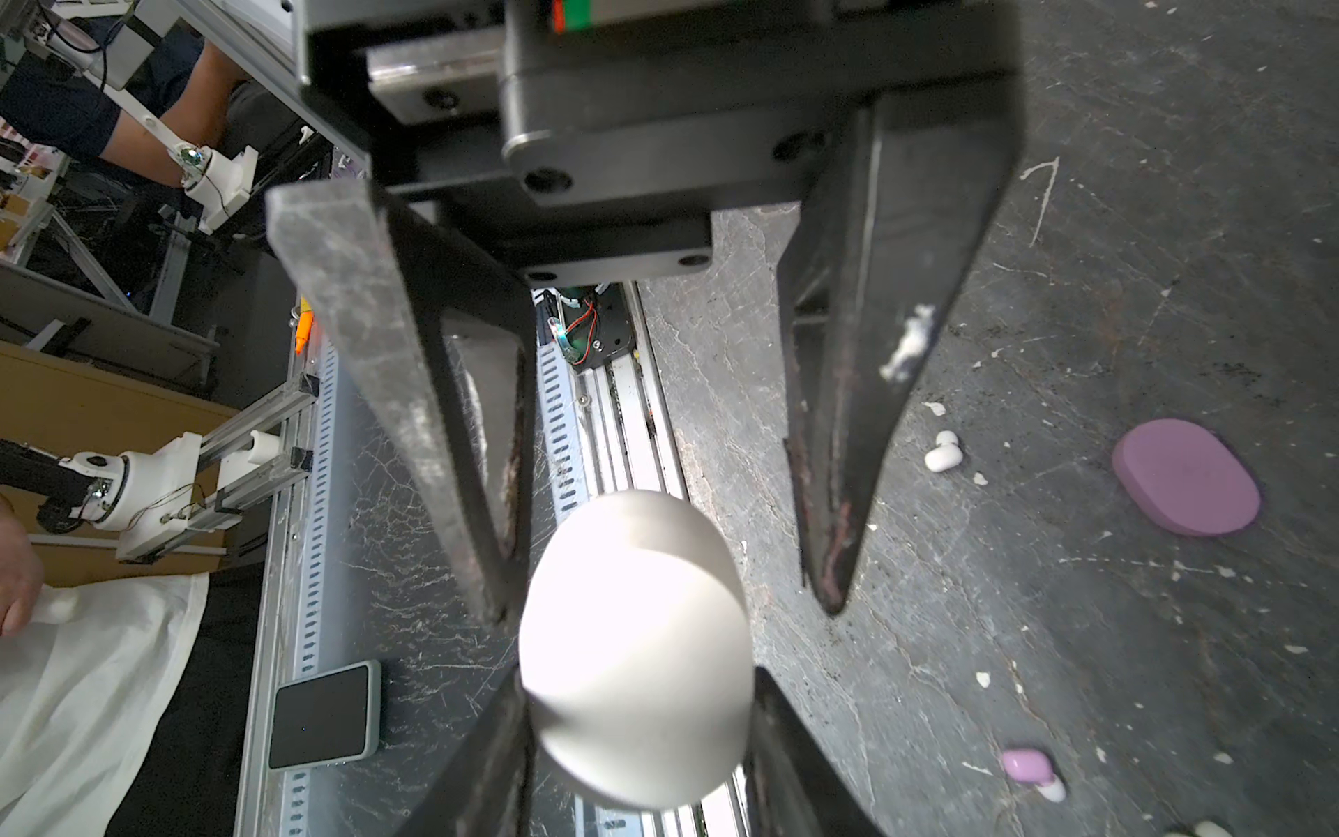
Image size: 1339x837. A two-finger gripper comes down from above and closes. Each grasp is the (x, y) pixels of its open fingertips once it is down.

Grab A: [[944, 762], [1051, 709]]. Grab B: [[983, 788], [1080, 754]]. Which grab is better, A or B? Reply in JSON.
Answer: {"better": "B", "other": "slips"}

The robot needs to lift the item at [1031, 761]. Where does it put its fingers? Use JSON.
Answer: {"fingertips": [[976, 797], [1086, 741]]}

